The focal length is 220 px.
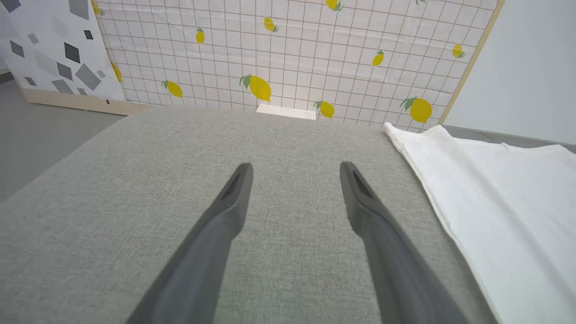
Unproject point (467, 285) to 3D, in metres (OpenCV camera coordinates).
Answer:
(0.123, 0.090, 0.143)

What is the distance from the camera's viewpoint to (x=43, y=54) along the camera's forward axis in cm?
82.7

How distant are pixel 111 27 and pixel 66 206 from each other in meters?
0.853

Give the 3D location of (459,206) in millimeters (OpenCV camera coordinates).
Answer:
(162, 50, 202)

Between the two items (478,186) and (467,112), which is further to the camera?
(467,112)

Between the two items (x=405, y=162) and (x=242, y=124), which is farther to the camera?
(x=242, y=124)

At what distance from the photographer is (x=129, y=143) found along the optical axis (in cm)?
27.1

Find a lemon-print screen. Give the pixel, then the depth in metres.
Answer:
(292, 44), 0.719 metres

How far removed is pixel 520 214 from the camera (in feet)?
0.652

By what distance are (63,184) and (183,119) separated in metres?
0.157

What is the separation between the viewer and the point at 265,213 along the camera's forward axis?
186 millimetres

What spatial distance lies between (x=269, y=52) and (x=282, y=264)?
28.58 inches

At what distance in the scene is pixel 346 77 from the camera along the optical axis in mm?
761

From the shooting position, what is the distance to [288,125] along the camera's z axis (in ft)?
1.035

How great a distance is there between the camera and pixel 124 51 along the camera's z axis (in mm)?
794

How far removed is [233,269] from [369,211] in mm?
110

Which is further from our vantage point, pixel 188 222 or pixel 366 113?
pixel 366 113

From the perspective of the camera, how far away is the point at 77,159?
24.2 centimetres
